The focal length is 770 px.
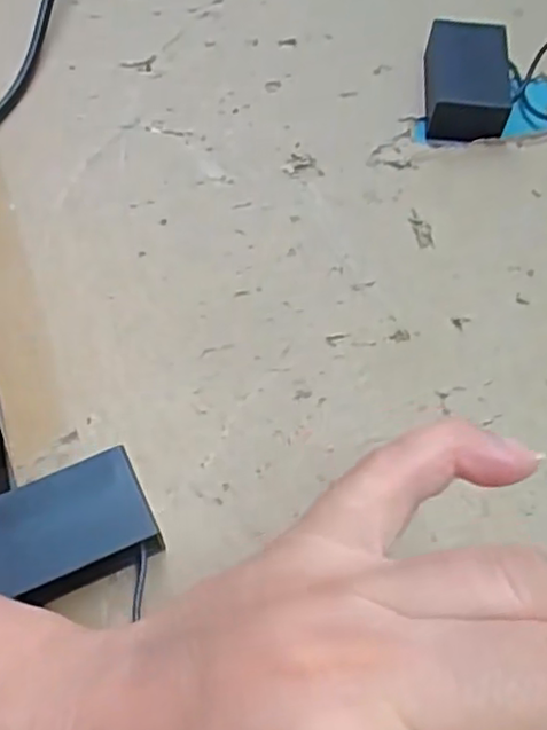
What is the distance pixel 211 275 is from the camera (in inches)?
10.54

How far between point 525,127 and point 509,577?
0.745ft

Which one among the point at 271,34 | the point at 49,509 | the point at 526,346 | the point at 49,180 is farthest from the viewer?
the point at 271,34

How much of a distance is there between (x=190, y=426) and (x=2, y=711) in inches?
4.36

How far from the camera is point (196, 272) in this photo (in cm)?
26.8

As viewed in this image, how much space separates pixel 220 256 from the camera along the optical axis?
0.899ft

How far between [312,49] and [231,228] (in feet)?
0.346

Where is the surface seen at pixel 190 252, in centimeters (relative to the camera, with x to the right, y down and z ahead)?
(-2.9, -3.9, 27.3)

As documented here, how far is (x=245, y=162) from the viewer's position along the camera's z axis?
0.299 metres

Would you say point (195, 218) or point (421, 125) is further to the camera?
point (421, 125)

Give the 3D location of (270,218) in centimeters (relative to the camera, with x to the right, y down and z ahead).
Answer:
(-0.1, -5.3, 28.4)

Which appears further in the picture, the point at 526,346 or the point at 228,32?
the point at 228,32

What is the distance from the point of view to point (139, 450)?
232 millimetres

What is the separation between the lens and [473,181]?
298 millimetres

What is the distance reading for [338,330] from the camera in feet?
0.850

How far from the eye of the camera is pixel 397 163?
0.302 meters

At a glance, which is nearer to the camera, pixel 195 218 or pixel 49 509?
pixel 49 509

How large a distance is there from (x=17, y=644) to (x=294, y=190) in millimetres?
195

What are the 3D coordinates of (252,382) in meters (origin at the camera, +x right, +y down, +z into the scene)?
(-0.007, 0.006, 0.246)

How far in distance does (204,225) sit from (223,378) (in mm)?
65

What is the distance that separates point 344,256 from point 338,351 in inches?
1.55

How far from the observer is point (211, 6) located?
34.9cm

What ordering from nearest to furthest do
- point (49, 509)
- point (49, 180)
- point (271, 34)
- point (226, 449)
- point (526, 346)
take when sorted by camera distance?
1. point (49, 509)
2. point (226, 449)
3. point (526, 346)
4. point (49, 180)
5. point (271, 34)
